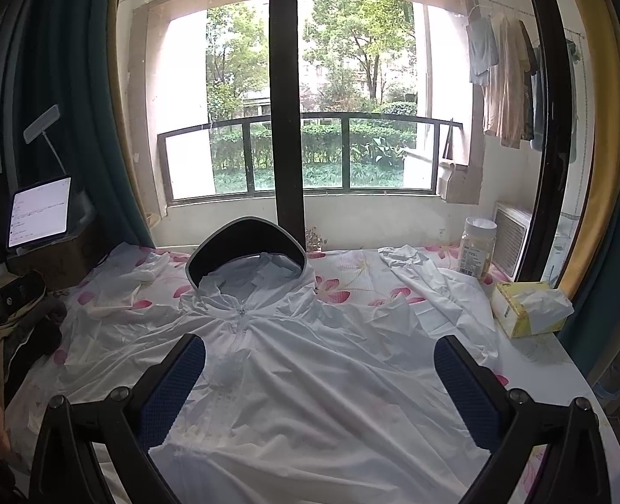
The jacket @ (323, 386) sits 28 centimetres from the camera.
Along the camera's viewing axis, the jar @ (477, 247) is 42 centimetres out.
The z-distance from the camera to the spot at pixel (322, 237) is 209 centimetres.
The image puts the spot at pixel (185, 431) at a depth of 23 centimetres.
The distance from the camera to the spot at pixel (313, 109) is 180 centimetres.
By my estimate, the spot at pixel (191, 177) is 202 centimetres from the camera.
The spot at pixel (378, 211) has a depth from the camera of 200 centimetres.
